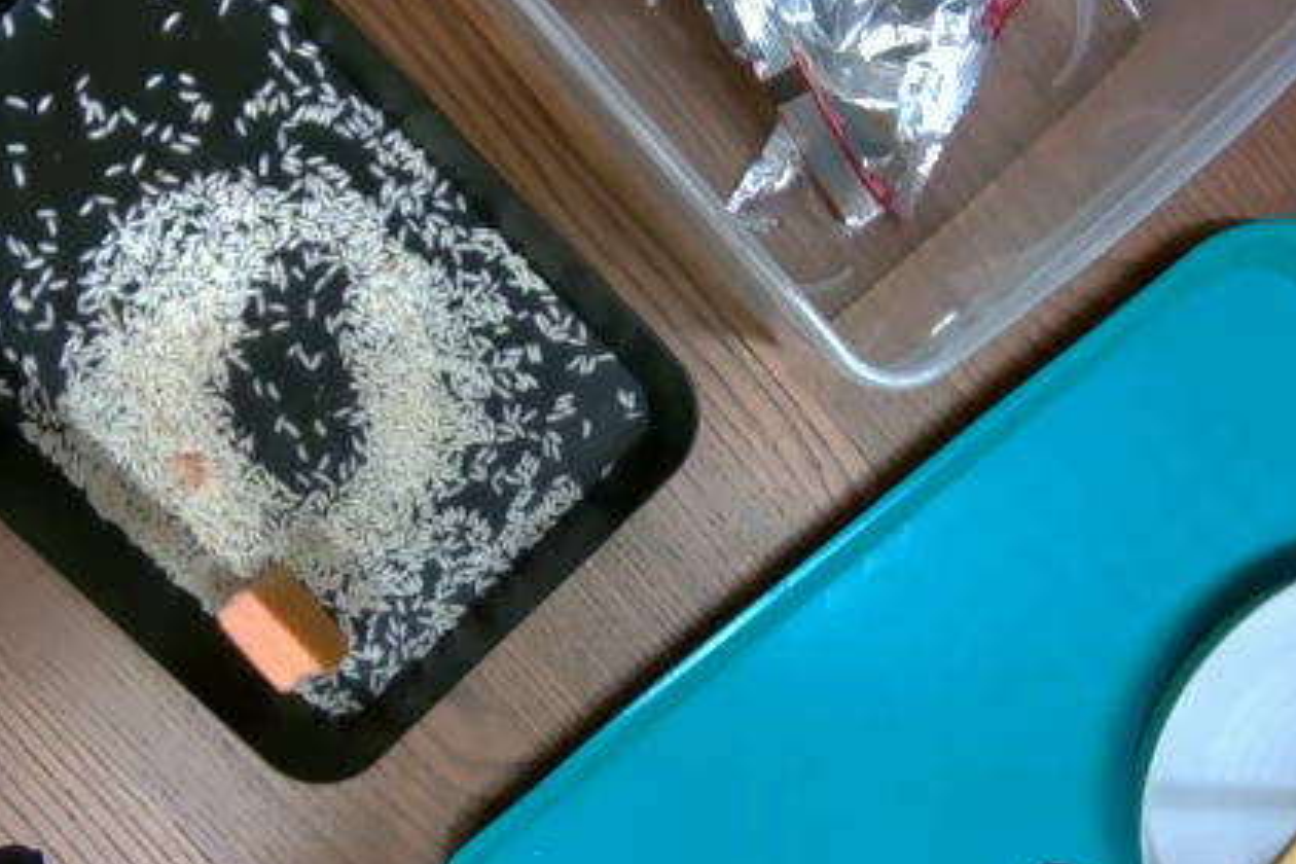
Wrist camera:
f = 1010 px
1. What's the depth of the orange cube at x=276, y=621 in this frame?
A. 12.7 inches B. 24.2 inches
A
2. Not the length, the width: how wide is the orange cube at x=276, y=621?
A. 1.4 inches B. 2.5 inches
A
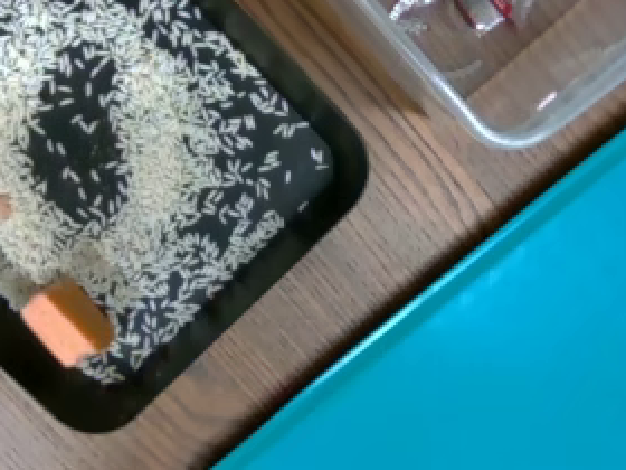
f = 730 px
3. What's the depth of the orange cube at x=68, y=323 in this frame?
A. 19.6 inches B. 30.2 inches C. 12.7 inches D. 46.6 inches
C
